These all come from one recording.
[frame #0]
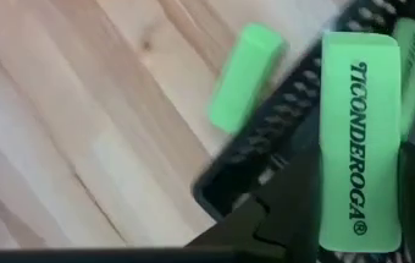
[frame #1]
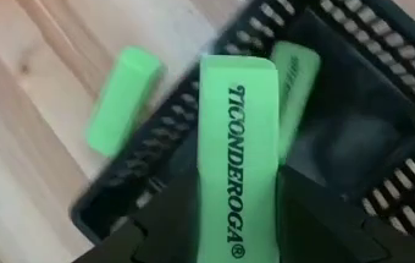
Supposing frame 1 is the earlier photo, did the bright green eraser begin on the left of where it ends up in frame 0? yes
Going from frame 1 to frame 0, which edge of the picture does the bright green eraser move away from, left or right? left
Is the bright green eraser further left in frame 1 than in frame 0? yes
